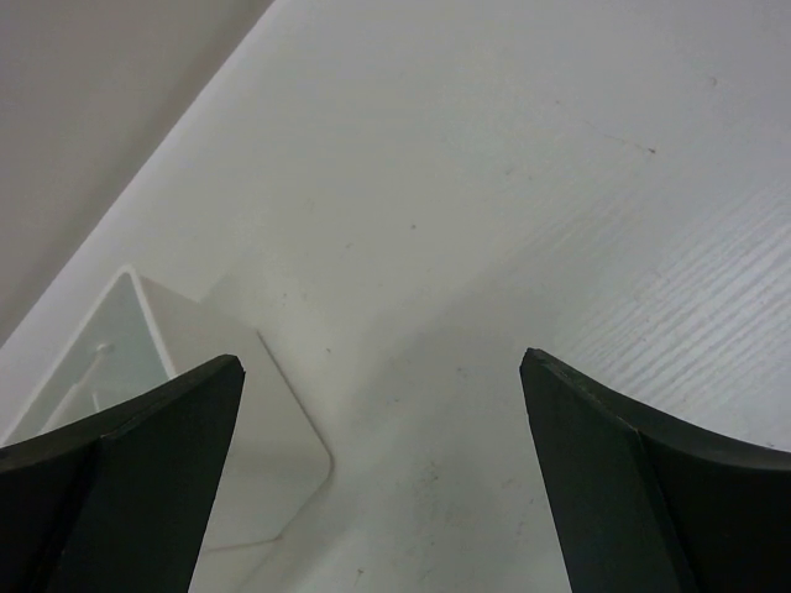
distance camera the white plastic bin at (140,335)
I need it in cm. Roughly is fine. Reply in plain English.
Somewhere near 28 cm.
